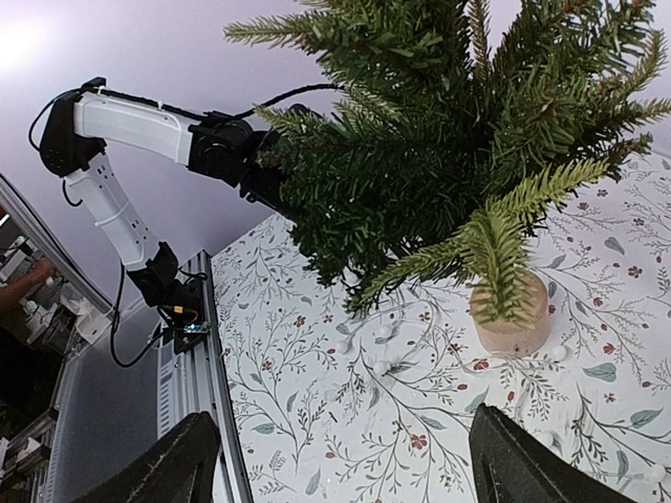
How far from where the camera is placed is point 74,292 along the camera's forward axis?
73.4cm

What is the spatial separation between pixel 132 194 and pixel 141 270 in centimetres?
27.8

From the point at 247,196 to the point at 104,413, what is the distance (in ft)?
1.662

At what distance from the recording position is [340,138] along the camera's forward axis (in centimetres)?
19.8

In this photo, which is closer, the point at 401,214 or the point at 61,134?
the point at 401,214

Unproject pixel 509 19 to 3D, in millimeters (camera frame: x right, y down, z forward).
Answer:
(317, -424, 512)

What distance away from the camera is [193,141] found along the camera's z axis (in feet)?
1.242

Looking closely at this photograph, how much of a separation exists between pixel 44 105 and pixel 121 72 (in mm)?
190

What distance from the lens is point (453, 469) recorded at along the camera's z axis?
256 millimetres

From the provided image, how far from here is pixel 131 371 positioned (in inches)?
23.16

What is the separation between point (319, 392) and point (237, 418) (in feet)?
0.388

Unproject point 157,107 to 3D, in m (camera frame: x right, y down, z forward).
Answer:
(-0.226, -0.179, 0.387)

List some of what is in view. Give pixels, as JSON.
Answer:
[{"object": "tree", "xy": [440, 136]}]

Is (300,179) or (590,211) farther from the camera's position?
(590,211)

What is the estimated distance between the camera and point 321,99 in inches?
30.12

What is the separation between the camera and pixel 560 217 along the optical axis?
0.398m

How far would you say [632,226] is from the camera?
326mm

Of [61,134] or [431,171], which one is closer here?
[431,171]
